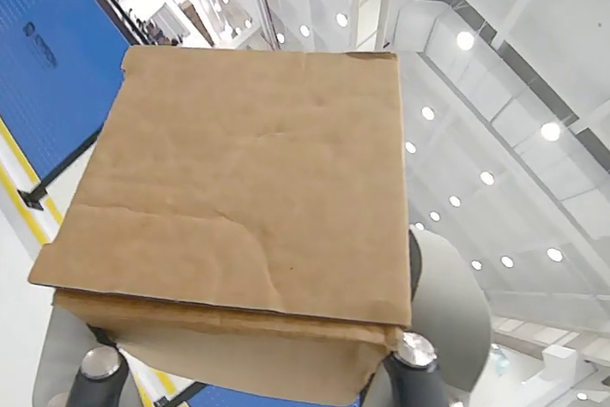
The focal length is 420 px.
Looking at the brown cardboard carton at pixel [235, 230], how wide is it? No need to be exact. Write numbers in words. Eight centimetres.
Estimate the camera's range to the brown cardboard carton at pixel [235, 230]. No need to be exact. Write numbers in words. Nine centimetres.
